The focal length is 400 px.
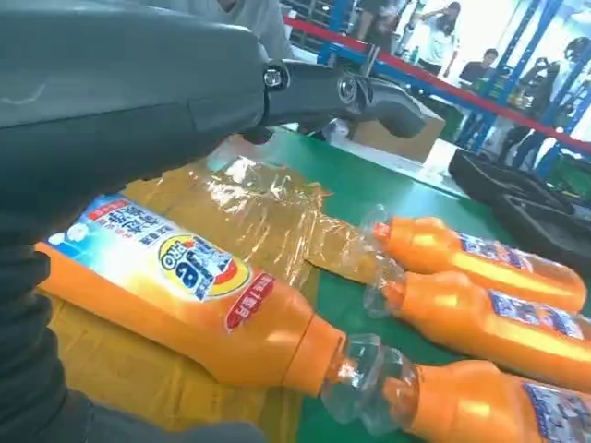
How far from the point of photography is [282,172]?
586 mm

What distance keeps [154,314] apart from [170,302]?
0.043ft

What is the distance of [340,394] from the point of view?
0.26m

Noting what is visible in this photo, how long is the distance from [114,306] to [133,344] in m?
0.03

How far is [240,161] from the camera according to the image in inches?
22.48

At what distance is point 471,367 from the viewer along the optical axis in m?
0.28

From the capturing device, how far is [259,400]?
27.2cm

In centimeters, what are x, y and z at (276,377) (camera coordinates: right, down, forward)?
(-1.2, 10.3, 26.1)

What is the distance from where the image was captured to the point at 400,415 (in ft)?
0.85

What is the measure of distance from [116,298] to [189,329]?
0.06m

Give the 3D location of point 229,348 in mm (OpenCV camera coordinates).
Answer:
(-42, 82, 260)

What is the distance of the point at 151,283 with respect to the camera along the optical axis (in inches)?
10.81

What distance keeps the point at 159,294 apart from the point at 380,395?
6.38 inches

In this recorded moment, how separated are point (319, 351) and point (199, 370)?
0.283 ft

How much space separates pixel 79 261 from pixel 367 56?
73.52 inches

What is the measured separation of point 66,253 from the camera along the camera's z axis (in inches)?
11.09

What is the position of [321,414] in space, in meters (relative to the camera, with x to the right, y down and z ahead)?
(0.019, 0.135, 0.274)

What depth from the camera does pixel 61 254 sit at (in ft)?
0.92
